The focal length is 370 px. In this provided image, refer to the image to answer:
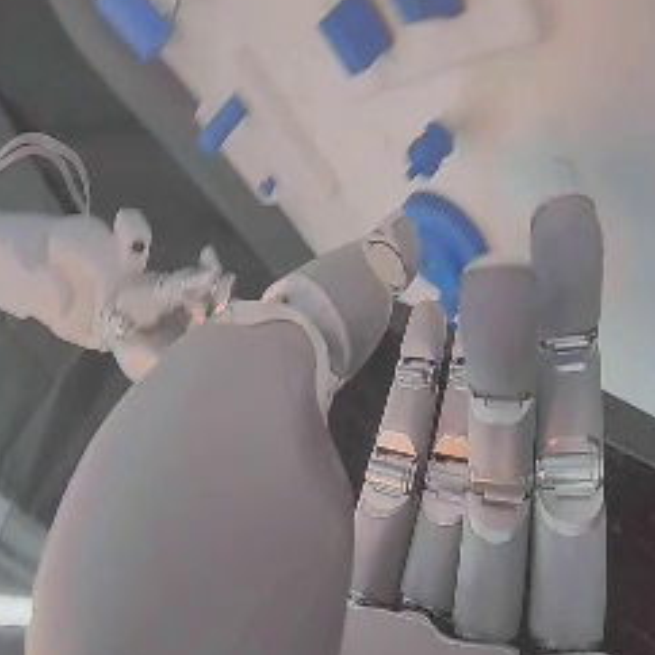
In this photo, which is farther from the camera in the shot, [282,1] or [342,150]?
[342,150]

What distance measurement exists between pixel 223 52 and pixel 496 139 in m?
0.21

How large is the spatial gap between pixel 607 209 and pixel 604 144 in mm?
23

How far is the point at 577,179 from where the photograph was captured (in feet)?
0.38

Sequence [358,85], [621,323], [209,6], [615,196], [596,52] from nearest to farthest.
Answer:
[596,52] < [615,196] < [621,323] < [358,85] < [209,6]

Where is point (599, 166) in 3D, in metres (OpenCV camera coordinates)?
(0.093, -0.048, 0.105)

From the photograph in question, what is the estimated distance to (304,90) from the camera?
21.2 cm

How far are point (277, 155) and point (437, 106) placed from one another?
162mm

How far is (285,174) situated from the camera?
0.963 ft

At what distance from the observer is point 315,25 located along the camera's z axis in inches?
6.33

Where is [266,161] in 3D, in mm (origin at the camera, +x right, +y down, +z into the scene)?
(-51, -114, 304)

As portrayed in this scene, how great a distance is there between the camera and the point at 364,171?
0.757 feet

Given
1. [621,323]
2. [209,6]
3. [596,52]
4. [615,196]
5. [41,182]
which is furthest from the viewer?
[41,182]

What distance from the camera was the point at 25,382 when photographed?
3.391 feet

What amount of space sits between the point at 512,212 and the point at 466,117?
0.137 ft

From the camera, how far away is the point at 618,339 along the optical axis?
0.472 feet

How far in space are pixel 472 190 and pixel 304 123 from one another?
126 millimetres

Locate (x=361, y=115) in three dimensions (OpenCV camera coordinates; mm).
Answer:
(18, -94, 193)

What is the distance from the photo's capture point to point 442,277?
0.21 meters

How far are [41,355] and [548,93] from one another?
1.45 metres

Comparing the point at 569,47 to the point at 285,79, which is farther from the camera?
the point at 285,79

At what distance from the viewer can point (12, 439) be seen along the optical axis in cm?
98.7

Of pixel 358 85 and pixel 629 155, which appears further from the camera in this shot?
pixel 358 85
